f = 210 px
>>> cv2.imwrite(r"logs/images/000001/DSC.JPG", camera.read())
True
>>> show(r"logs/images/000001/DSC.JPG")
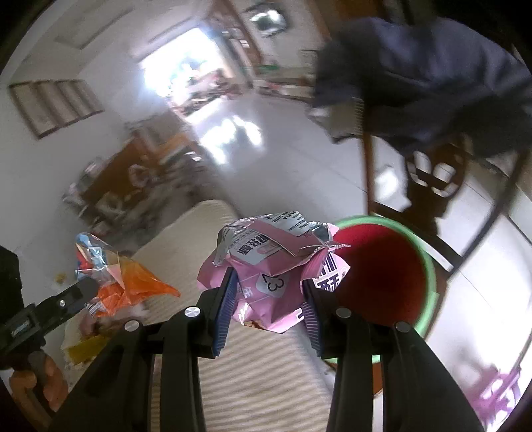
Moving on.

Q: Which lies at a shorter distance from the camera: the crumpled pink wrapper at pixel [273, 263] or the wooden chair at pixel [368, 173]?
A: The crumpled pink wrapper
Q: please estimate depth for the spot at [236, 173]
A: 75.2 inches
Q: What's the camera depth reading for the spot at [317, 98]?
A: 16.2 inches
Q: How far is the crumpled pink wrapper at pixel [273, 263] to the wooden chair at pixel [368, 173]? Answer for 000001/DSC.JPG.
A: 18.5 inches
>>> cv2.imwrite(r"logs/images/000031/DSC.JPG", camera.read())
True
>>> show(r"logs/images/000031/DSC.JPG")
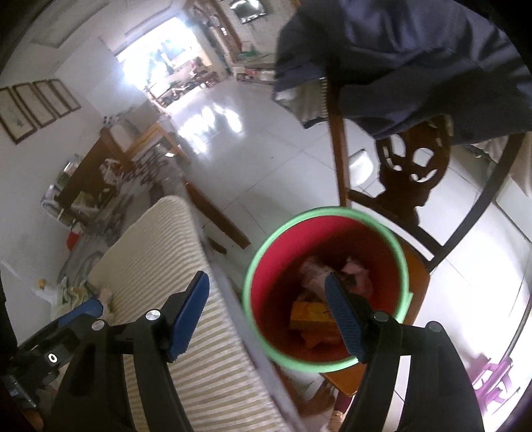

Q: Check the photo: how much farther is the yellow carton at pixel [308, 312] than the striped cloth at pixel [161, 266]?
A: 3.1 inches
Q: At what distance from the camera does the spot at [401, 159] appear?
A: 12.9 inches
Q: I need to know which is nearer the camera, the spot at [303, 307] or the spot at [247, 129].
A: The spot at [303, 307]
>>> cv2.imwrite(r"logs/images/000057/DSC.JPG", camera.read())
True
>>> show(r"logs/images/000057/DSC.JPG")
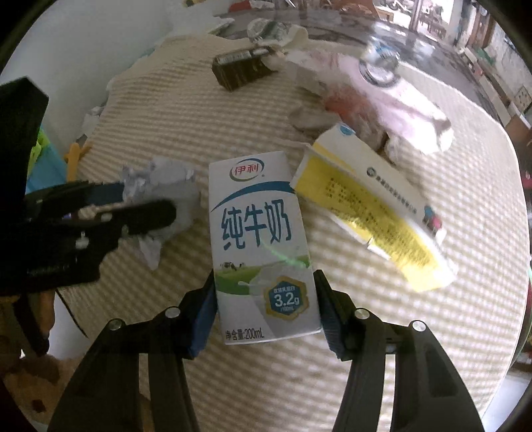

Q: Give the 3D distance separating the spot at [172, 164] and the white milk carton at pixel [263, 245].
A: 2.8 inches
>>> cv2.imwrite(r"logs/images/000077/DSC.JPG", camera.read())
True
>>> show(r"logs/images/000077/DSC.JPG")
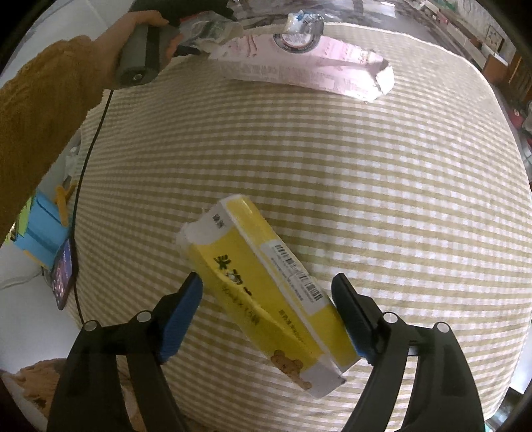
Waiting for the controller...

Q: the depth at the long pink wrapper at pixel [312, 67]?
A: 5.3 inches
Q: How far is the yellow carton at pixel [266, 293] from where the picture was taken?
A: 3.6 inches
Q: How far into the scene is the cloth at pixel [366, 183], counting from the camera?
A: 5.2 inches
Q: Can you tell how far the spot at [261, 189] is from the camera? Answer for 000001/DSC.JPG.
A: 62.8 inches
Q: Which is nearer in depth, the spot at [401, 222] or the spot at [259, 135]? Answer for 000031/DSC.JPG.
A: The spot at [401, 222]
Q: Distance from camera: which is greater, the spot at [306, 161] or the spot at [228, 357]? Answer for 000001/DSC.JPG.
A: The spot at [306, 161]
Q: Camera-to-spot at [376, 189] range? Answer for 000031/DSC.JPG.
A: 41.0 inches
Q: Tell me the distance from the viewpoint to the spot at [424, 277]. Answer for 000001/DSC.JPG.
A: 9.6 inches
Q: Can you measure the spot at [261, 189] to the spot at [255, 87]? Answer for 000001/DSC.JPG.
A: 113.1 inches
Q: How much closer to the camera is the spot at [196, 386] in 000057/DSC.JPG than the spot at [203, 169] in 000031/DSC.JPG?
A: 66.9 inches
